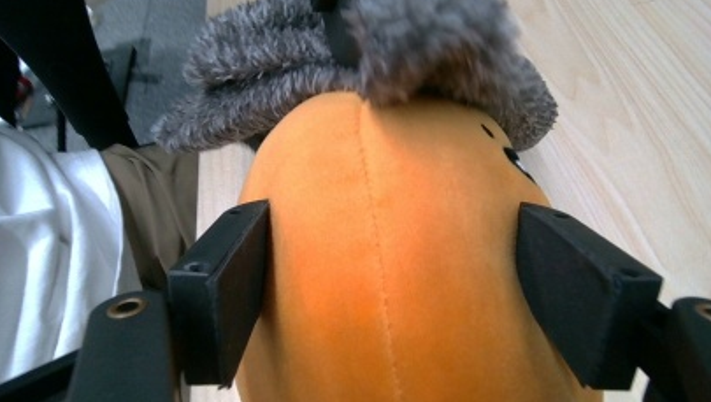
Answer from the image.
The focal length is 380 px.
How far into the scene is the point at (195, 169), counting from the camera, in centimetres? 34.3 cm
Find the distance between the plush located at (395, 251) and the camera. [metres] 0.076 m
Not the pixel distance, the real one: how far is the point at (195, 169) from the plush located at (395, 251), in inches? 12.2 in
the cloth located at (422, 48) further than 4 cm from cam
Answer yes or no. yes
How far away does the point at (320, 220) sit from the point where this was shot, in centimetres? 8.1 cm
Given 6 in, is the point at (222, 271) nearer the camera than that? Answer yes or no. yes
